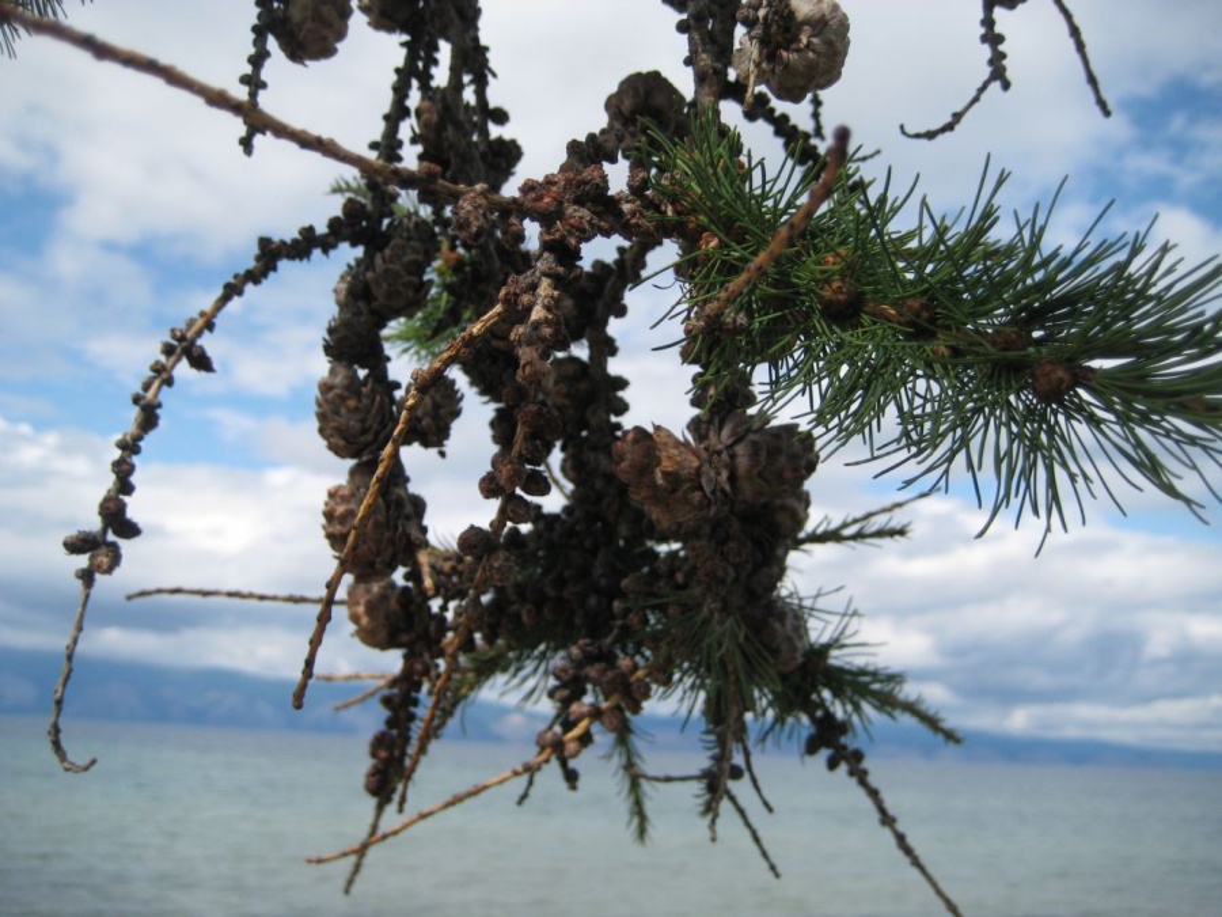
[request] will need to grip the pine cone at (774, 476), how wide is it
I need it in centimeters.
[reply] Probably around 2.2 centimetres.
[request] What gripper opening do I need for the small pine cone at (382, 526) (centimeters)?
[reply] Around 2.6 centimetres across.
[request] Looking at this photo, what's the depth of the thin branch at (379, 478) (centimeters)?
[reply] The thin branch at (379, 478) sits about 29.6 centimetres away.
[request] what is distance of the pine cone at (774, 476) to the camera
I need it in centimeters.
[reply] I'd say 36.0 centimetres.
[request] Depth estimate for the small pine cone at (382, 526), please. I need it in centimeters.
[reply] Looks like 38.3 centimetres.
